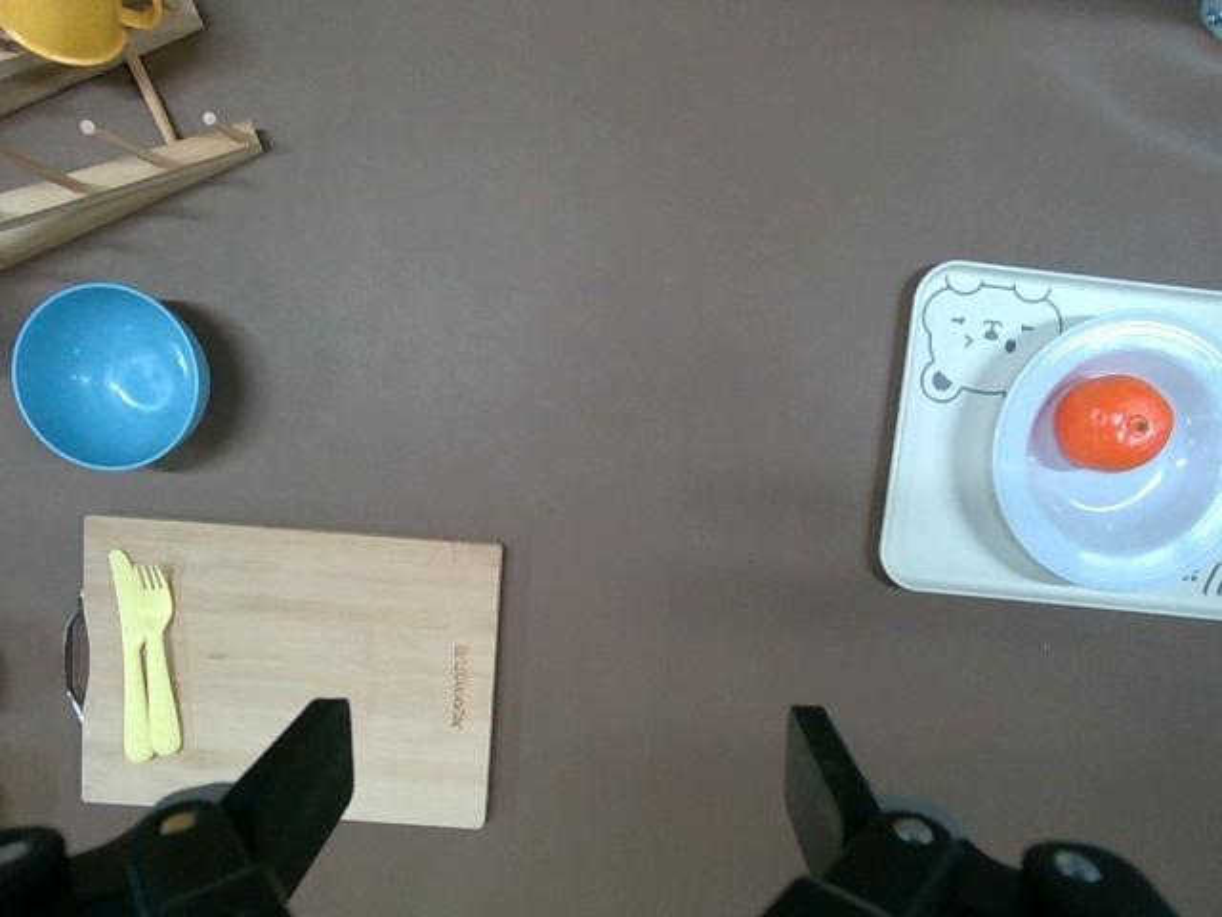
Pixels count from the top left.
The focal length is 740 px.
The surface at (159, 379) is 0.015 m above the table.
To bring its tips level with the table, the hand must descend 0.439 m.
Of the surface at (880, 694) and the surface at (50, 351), the surface at (880, 694) is lower.
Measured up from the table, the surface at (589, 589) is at 0.000 m.
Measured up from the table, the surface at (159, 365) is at 0.016 m.
